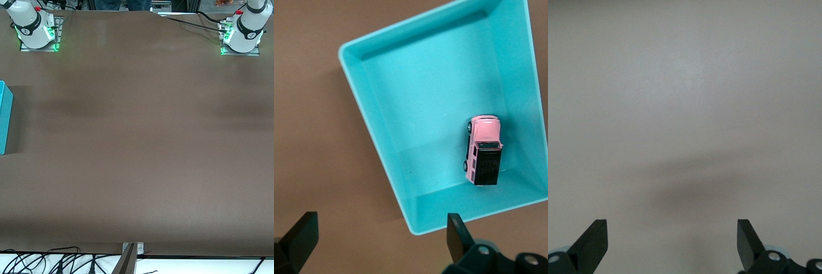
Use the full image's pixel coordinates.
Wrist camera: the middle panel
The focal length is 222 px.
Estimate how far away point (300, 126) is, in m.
0.419
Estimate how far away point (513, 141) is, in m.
0.411
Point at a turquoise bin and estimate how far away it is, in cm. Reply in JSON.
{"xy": [432, 102], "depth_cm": 40.2}
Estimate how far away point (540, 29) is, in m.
0.363
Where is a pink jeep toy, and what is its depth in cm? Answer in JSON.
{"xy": [483, 151], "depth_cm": 37.5}
